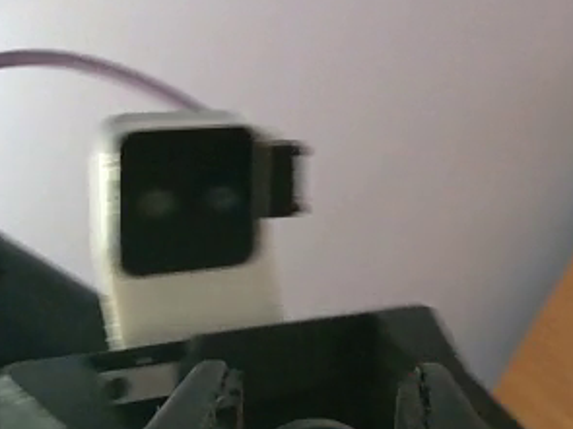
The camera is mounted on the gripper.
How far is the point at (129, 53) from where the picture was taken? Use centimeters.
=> Depth: 71.0 centimeters.
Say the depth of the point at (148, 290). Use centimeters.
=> The depth is 21.7 centimeters.
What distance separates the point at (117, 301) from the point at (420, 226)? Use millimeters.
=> Estimated: 572 millimeters.
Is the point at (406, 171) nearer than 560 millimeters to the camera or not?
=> Nope
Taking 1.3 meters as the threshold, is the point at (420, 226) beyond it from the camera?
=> Nope
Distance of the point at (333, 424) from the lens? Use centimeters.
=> About 9.2 centimeters.
